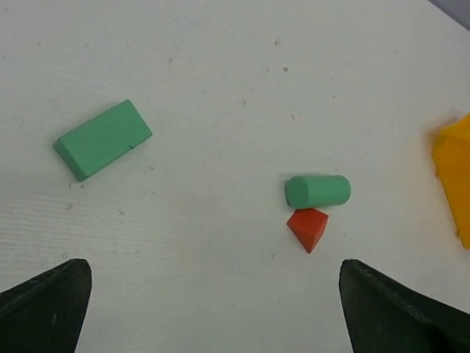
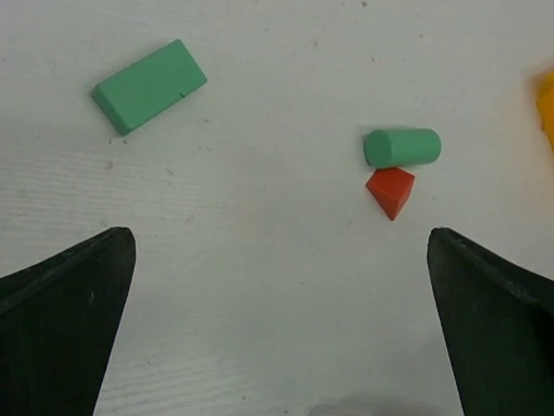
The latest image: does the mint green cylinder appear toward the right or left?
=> Right
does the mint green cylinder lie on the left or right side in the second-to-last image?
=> Right
